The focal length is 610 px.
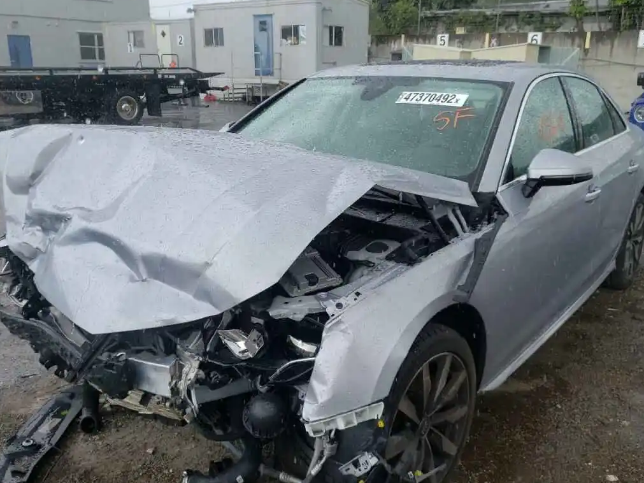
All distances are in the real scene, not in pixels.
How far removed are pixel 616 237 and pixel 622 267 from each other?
61 cm

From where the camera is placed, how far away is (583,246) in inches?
144

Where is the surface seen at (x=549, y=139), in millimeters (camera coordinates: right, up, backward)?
(1263, 563, -3444)

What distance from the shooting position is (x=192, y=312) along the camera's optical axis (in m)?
2.05

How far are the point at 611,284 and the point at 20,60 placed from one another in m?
25.3

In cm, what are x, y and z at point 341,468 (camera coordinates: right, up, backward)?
(7, -78, -209)

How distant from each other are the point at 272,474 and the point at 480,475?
1.00 meters

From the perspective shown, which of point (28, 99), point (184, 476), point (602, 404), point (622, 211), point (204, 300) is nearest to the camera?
point (204, 300)

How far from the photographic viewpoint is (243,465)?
94.1 inches

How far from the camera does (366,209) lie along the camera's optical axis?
2.94 m

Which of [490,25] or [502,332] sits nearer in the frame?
[502,332]

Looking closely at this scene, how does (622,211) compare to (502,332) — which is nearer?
(502,332)

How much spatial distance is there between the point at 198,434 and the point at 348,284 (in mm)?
1297

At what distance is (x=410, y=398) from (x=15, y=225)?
1.94 metres

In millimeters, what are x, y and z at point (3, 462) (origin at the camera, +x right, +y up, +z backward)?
(-1444, -1001, -2746)

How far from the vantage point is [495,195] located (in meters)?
2.81

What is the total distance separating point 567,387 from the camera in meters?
3.55

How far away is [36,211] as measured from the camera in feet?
8.97

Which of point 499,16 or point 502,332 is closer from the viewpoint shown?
point 502,332

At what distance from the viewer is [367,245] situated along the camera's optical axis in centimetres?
266

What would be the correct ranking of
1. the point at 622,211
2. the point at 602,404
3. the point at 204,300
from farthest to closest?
1. the point at 622,211
2. the point at 602,404
3. the point at 204,300

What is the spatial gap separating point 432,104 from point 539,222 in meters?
0.85

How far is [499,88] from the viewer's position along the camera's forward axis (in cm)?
329
